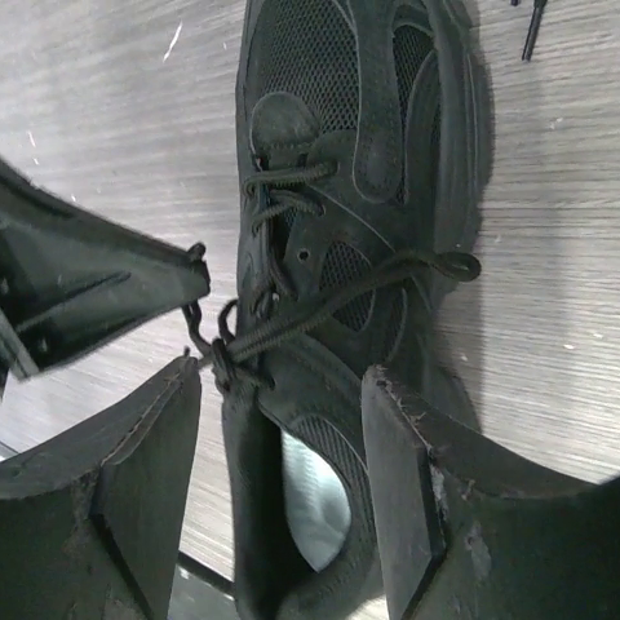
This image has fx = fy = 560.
Is the shoe on the gripper's line, within 1 cm? Reply YES or NO.
Answer: NO
Is the tongue on the gripper's line, within 3 cm? Reply YES or NO.
Answer: YES
How far forward of the tool tip is the shoe, along the tool axis?
Answer: approx. 7.6 cm
Along the gripper's forward direction, how far do the fingertips have left to the tongue?
Answer: approx. 9.4 cm
